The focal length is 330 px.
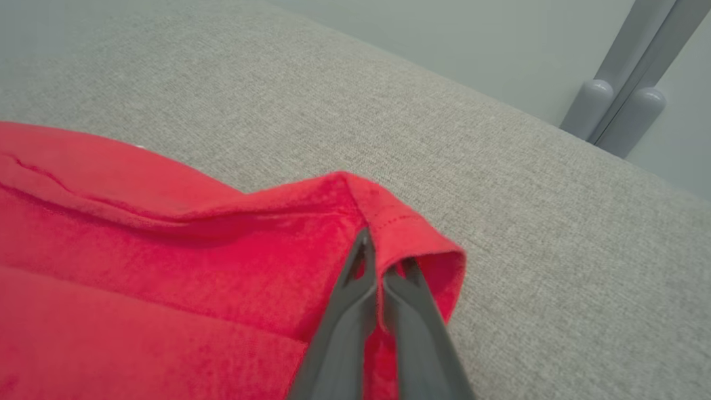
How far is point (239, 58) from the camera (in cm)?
20.9

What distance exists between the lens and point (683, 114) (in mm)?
363

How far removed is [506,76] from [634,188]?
14.44 inches

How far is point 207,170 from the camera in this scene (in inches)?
5.98

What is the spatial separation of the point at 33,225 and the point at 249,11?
0.203m

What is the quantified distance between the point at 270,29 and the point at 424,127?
0.454 feet

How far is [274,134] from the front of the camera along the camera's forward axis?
0.547ft

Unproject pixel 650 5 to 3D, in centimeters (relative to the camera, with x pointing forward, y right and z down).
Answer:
(31.6, 29.7, -19.7)

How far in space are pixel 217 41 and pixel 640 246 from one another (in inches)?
10.19

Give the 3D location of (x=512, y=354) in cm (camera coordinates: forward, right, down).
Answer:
(10.5, 5.1, 5.1)

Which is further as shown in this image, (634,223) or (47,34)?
(47,34)

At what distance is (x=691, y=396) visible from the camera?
0.096 metres

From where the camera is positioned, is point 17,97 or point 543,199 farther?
point 17,97

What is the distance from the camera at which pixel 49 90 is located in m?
0.194

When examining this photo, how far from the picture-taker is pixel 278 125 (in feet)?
0.559

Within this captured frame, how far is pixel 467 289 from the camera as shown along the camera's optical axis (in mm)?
118

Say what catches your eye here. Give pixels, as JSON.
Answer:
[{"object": "hem", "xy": [396, 224]}]

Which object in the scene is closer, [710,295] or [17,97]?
[710,295]
